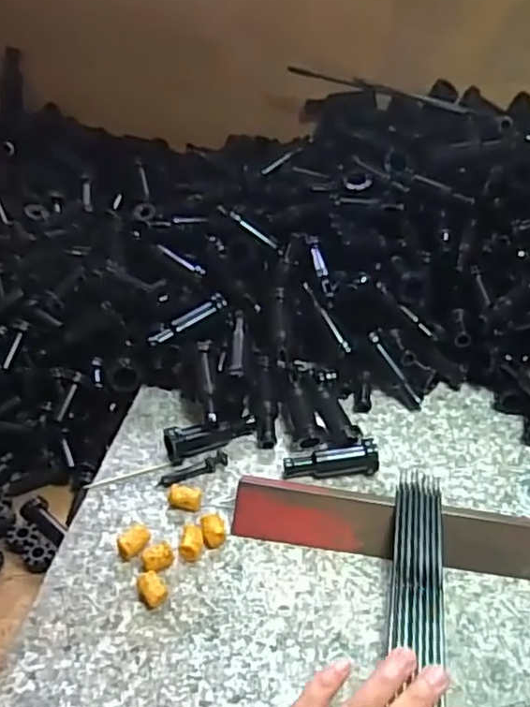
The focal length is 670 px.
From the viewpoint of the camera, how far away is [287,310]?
52.6 cm

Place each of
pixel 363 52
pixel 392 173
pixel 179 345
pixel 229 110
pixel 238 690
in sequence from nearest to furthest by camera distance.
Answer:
pixel 238 690
pixel 179 345
pixel 392 173
pixel 363 52
pixel 229 110

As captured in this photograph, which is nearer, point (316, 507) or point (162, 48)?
point (316, 507)

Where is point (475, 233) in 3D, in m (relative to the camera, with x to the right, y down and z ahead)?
(0.179, -0.098, 0.576)

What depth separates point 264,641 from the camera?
37.1cm

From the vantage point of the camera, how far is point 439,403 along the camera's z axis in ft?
1.751

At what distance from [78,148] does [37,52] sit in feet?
0.348

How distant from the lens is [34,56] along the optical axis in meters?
0.758

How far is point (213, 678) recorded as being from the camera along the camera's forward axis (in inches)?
13.90

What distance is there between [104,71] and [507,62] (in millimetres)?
408

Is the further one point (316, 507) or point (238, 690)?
point (316, 507)

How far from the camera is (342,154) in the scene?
2.047 ft

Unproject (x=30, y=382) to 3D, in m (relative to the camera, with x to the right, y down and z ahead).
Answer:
(-0.170, 0.024, 0.498)

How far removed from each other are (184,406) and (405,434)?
6.81 inches

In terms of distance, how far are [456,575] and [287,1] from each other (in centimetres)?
55.5

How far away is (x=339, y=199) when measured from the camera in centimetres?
58.2

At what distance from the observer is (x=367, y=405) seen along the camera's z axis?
51.3 cm

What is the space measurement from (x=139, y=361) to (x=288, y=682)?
0.256 m

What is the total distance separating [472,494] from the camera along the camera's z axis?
1.522 feet

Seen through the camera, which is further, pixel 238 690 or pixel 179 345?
pixel 179 345

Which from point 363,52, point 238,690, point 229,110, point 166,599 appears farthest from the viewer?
point 229,110

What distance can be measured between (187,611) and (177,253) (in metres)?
0.290

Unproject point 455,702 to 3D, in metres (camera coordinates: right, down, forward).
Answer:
(0.109, 0.199, 0.348)
